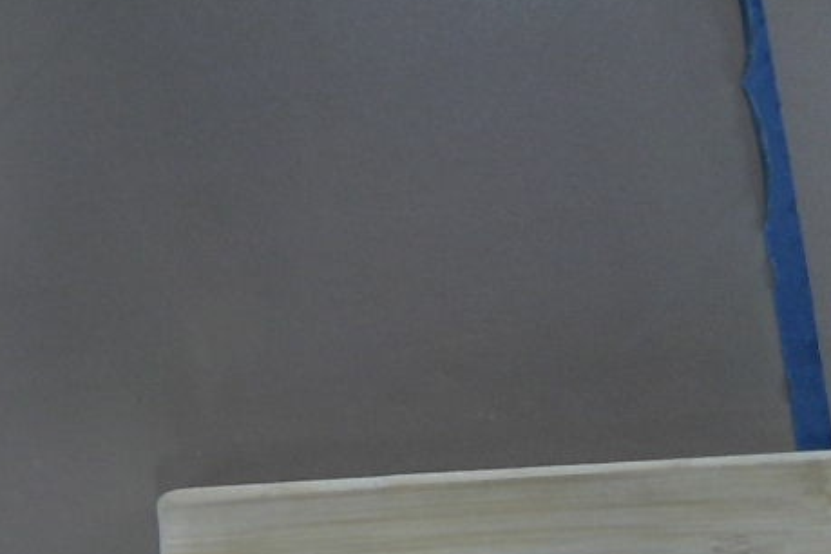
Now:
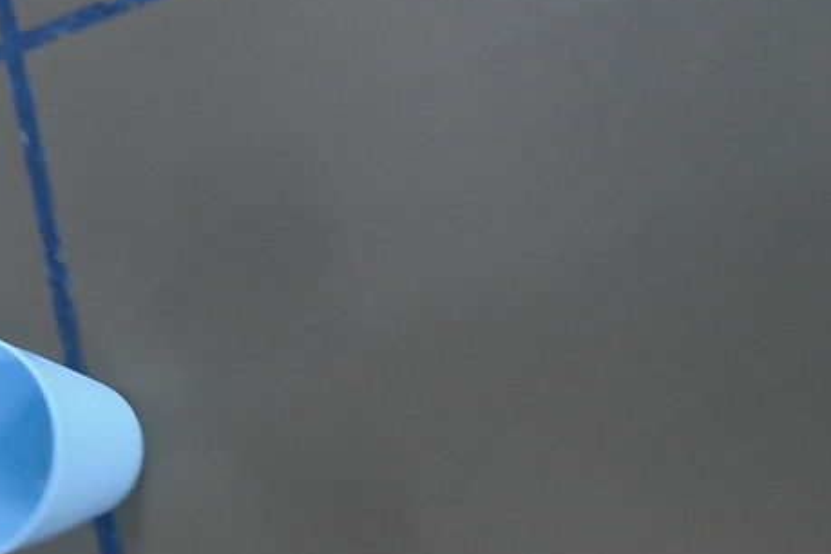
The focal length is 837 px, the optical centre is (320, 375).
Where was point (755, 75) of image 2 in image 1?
out of view
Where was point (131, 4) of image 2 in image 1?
out of view
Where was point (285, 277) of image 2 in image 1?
out of view
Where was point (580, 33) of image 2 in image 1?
out of view
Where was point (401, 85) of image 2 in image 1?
out of view
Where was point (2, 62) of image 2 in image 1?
out of view
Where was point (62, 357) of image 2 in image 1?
out of view
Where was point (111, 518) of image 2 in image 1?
out of view
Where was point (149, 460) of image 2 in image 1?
out of view
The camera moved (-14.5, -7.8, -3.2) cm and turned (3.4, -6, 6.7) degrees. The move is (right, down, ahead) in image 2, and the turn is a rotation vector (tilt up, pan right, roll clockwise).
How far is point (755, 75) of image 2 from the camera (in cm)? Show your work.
In image 1: out of view, so can't triangulate
Depth ≈ 30.7 cm
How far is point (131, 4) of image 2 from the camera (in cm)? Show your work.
In image 1: out of view, so can't triangulate
Depth ≈ 37.4 cm
